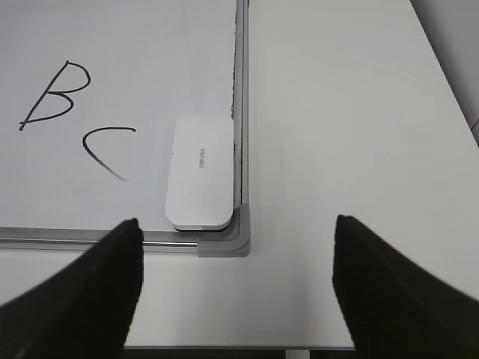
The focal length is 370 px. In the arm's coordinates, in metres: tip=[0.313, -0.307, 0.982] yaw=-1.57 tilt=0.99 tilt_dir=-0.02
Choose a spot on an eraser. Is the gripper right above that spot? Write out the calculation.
Eraser: at (200, 170)
Spot straight below the gripper: (223, 334)
Error right in the picture ≈ -0.023 m
Error up in the picture ≈ 0.143 m
Picture right, in the arm's axes = (cos(yaw), sin(yaw)) = (cos(-1.57), sin(-1.57)) = (0.001, -1.000)
Picture up, in the arm's axes = (-sin(yaw), cos(yaw)) = (1.000, 0.001)
Move = error right * picture right + error up * picture up = -0.023 * (0.001, -1.000) + 0.143 * (1.000, 0.001) = (0.143, 0.023) m
Goal = tip + move = (0.313, -0.307) + (0.143, 0.023) = (0.456, -0.284) m
Length of the move = sqrt(0.143^2 + 0.023^2) = 0.145 m
Lined up (within 0.02 m)? 0.145 >= 0.02, so no
